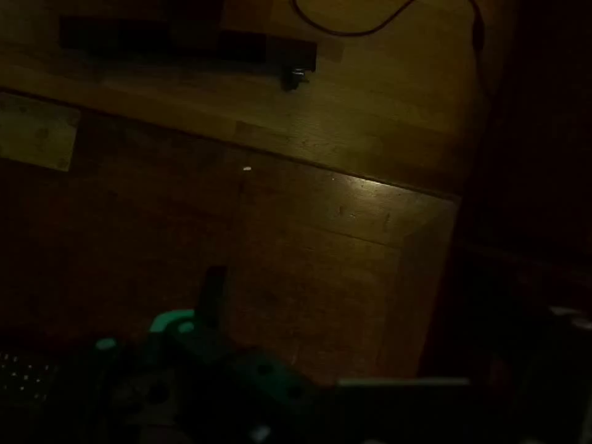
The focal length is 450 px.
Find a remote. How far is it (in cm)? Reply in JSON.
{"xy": [15, 377], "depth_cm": 47.8}
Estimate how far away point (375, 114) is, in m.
0.75
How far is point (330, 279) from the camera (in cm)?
52.7
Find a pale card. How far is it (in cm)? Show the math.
Position in the image: (35, 132)
Edge pixels: (27, 163), (40, 100)
Apparent span = sqrt((40 - 27)**2 + (163 - 100)**2) = 64 px
Actual span ~ 6.5 cm
Depth = focal length * actual span / apparent span = 450 * 6.5 / 64 = 45.7 cm
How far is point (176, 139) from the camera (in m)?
0.48
